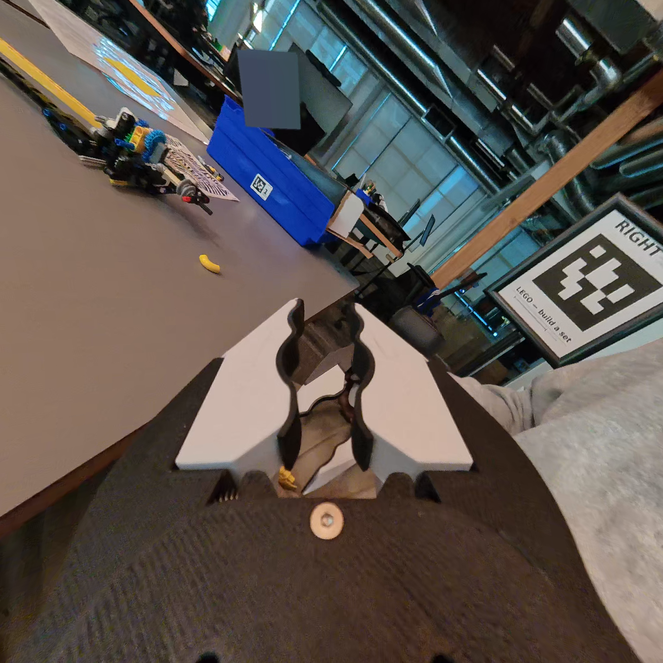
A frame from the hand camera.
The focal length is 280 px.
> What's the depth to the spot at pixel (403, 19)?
164.4 in.
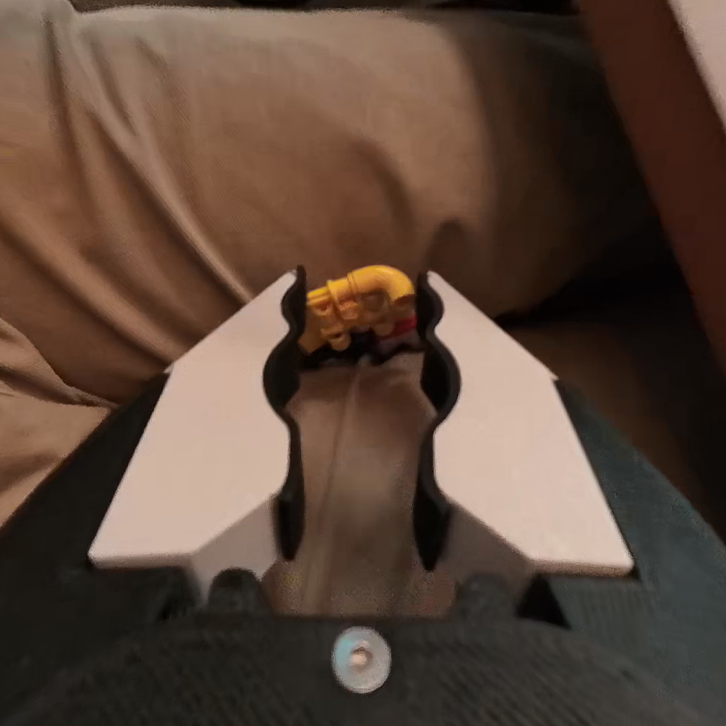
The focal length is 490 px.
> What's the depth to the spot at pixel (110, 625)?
2.3 in.
